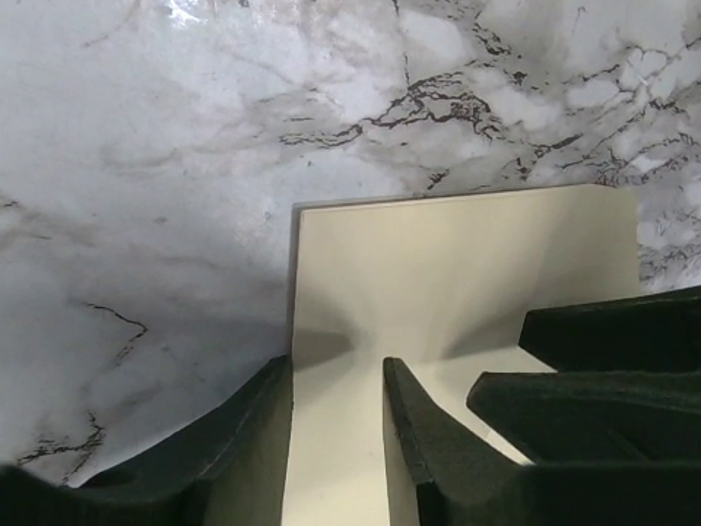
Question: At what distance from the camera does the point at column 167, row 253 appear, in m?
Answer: roughly 0.122 meters

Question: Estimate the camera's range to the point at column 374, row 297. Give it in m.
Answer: roughly 0.160 meters

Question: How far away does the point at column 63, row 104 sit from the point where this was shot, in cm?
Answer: roughly 10.2 centimeters

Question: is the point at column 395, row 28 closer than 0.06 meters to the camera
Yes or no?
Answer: no

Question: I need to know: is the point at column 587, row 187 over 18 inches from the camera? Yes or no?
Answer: no

